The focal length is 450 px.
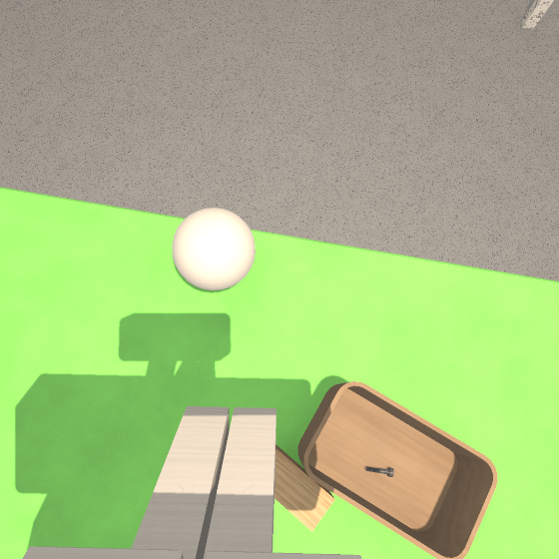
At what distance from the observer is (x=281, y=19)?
1455 mm

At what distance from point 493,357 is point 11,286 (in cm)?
35.4

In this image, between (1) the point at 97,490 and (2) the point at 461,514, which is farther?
(1) the point at 97,490

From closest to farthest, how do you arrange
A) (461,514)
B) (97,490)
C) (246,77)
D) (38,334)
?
(461,514) < (97,490) < (38,334) < (246,77)

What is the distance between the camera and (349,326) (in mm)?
325

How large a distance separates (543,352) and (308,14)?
1.468 m

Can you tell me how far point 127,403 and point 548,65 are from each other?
1.679 m

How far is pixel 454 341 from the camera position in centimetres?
32.5

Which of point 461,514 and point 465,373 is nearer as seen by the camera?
point 461,514

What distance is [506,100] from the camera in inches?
55.10

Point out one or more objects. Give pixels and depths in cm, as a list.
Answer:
- bin [419, 462]: 30.0 cm
- block [299, 491]: 27.2 cm
- ball [214, 249]: 28.0 cm
- bolt [382, 471]: 29.4 cm

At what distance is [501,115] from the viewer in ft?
4.545

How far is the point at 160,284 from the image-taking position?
0.330 m

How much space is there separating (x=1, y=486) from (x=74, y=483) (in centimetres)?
4.7

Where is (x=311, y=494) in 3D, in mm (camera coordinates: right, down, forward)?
(20, 131, 272)

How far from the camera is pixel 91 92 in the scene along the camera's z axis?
1368 mm

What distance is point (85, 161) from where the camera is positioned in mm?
1309

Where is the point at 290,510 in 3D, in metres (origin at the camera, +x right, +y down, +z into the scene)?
(0.007, 0.139, 0.269)
